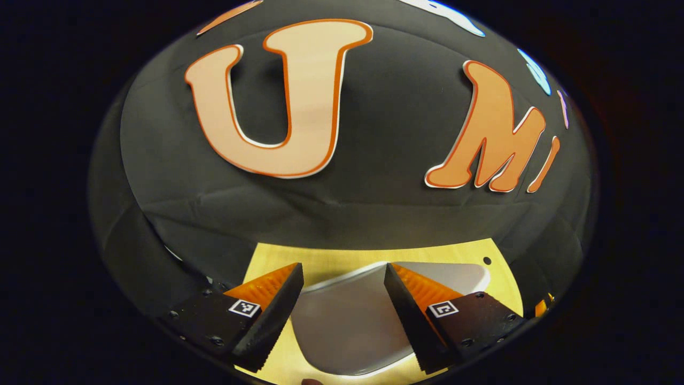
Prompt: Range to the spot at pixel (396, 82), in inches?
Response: 7.1 in.

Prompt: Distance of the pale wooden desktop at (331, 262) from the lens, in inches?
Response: 23.9 in.

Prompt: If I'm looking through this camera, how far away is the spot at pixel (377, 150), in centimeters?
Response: 27.2 cm.

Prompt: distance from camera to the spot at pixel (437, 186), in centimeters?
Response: 32.9 cm.

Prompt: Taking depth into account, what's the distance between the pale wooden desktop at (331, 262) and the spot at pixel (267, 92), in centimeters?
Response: 61.6 cm.

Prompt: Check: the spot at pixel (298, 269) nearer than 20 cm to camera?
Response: Yes.

